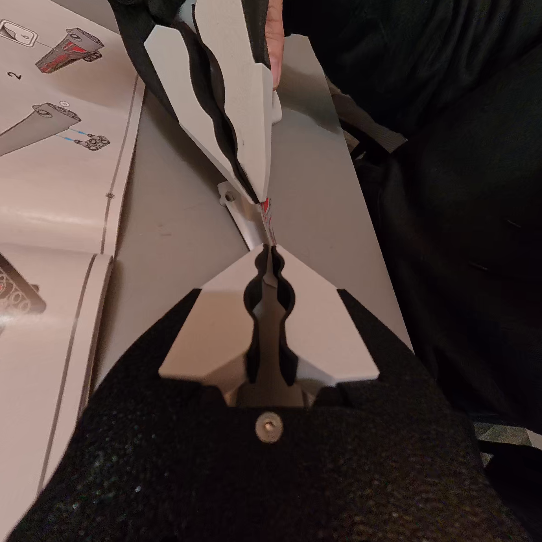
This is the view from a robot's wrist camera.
Operator: Given the grey table @ (181, 205) and the spot at (419, 173), return the one closer to the camera. Answer in JSON.
Robot: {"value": "grey table @ (181, 205)"}
Operator: For this image, is the camera closer to the spot at (108, 198) or not, when compared with the white Lego panel @ (231, 202)? Answer in JSON.
Robot: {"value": true}
Operator: The spot at (398, 354): less than 150 mm from camera? Answer in JSON.
Robot: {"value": true}
Operator: How far away from the viewer does the open instruction booklet @ (58, 146) sit (mm)? Answer in JSON.
Robot: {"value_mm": 125}
Operator: am i right that the spot at (62, 437) is further from camera than the spot at (141, 29)
Answer in JSON.
Robot: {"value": false}
Operator: The spot at (211, 211) is how far from the camera (mm)? Answer in JSON.
Robot: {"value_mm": 168}
Operator: distance from camera to the spot at (194, 48) (mm)? Answer in JSON.
Robot: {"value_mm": 119}
